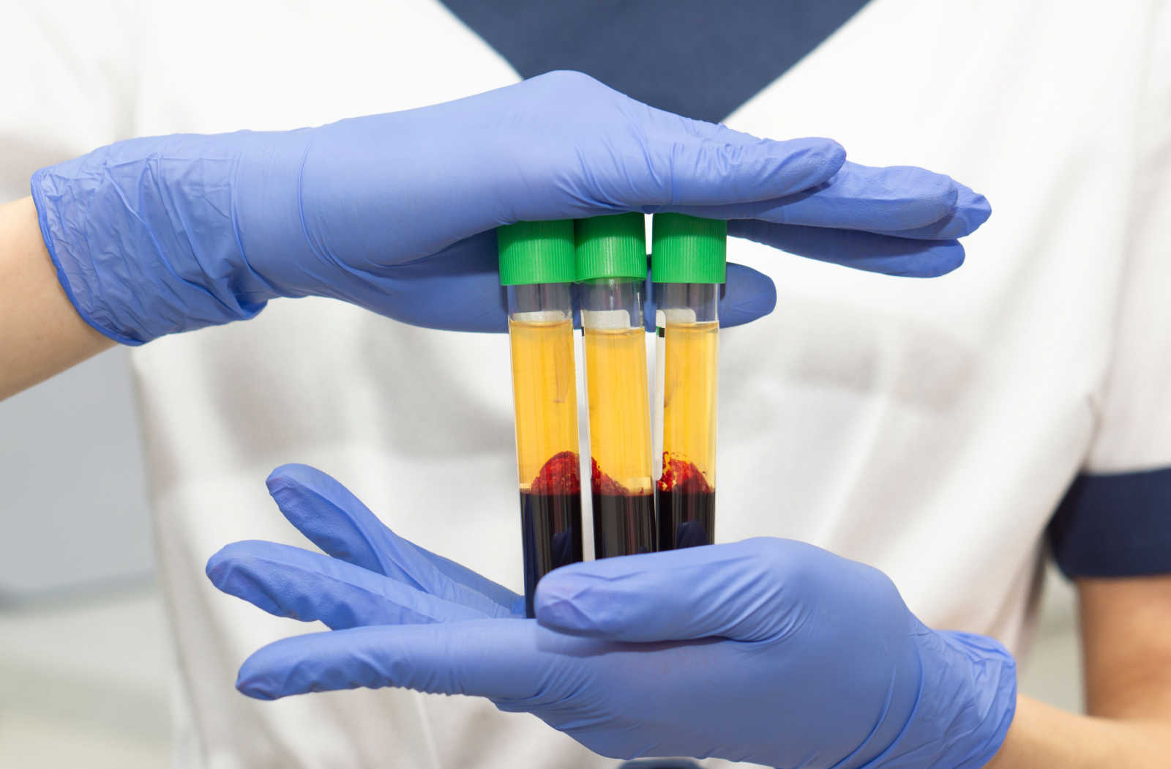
<question>Width across the test tube located at [542, 392], please.</question>
<answer>1.4 centimetres</answer>
<question>Width across the green screw cap located at [536, 252], please.</question>
<answer>1.7 centimetres</answer>
<question>What length does the blue nitrile glove located at [446, 206] have?</question>
<answer>23.3 centimetres</answer>
